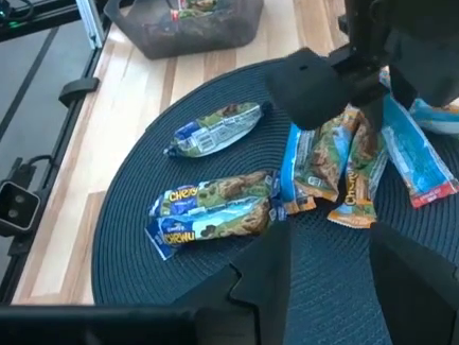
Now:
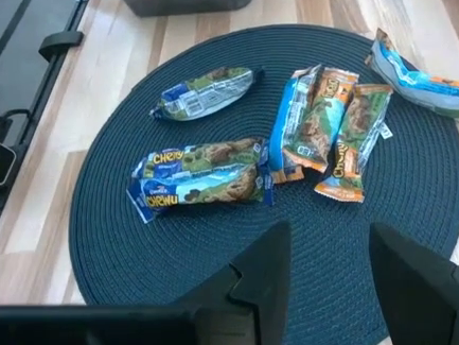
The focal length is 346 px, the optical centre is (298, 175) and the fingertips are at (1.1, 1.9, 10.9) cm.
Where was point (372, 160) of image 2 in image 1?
[382, 186]
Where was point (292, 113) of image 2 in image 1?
[300, 143]
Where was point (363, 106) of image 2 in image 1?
[369, 133]
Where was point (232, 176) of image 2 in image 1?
[246, 210]
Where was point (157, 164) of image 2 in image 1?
[173, 201]
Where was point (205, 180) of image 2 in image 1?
[220, 215]
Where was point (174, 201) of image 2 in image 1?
[191, 237]
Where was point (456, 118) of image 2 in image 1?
out of view
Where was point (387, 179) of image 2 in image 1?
[398, 204]
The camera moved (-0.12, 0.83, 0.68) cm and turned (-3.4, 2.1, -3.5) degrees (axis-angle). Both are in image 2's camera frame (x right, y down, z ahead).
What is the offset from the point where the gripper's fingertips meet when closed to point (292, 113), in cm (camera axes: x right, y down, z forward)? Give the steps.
In image 1: (300, 143)
Lens distortion: small
Corrected for the turn = (300, 143) rotated by (3.4, -2.1, 3.5) degrees = (290, 122)
Parallax in y = 122 - 113 = 9 px, too small to triangulate
Depth ≈ 32.7 cm
Right of the camera = (x - centre x) · depth / focal length = (292 - 298) · 32.7 / 346 = -0.6 cm
Down from the camera = (y - centre y) · depth / focal length = (113 - 175) · 32.7 / 346 = -5.9 cm
Offset = (right, down, depth) - fingertips = (-0.6, -5.9, 32.7) - (1.1, 1.9, 10.9) = (-1.7, -7.8, 21.8) cm
If I closed now, would that point be between the fingertips? no
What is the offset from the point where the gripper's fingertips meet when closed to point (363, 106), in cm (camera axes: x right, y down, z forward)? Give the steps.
In image 1: (369, 133)
Lens distortion: small
Corrected for the turn = (369, 133) rotated by (3.4, -2.1, 3.5) degrees = (359, 116)
Parallax in y = 116 - 106 = 10 px
Pixels from centre = 116 - 175 = -59 px
Depth = (focal length · move down - pixels from centre · move ahead) / parallax = (346 · 0.83 - (-59) · 0.68) / 10 = (287.18 - (-40.12)) / 10 = 327.3 / 10 = 32.7 cm
Right of the camera = (x - centre x) · depth / focal length = (363 - 298) · 32.7 / 346 = 6.1 cm
Down from the camera = (y - centre y) · depth / focal length = (106 - 175) · 32.7 / 346 = -6.5 cm
Offset = (right, down, depth) - fingertips = (6.1, -6.5, 32.7) - (1.1, 1.9, 10.9) = (5.0, -8.4, 21.8) cm
If I closed now, would that point be between the fingertips? no
